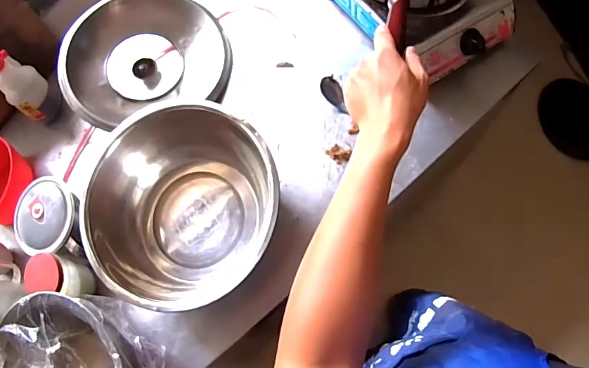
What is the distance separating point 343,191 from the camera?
1.449ft

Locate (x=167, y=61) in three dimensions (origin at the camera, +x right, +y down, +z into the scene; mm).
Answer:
(-278, -262, 884)

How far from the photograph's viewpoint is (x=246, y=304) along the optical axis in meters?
0.738

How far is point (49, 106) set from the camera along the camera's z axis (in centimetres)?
86.6

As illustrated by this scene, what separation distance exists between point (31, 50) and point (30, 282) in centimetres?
50.6

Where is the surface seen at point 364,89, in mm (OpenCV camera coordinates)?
(76, -106, 473)

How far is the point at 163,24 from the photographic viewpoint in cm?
83.3

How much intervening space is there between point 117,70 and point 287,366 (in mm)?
705

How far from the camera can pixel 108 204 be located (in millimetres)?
679

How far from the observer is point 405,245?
5.309 ft

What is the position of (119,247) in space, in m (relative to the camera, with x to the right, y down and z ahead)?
(-0.299, 0.104, 0.692)

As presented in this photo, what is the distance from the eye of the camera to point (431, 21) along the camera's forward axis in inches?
30.66

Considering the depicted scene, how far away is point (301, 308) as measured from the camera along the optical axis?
0.399m

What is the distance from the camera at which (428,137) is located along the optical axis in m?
0.779
